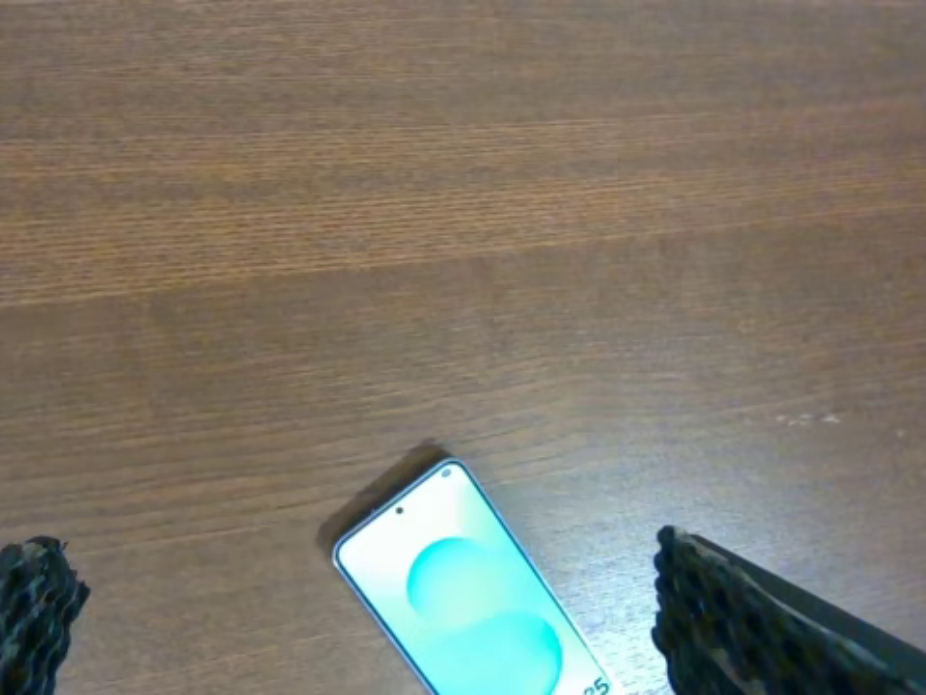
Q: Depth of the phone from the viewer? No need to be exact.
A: approximately 27 cm
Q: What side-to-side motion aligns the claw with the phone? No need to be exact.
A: right by 3 cm
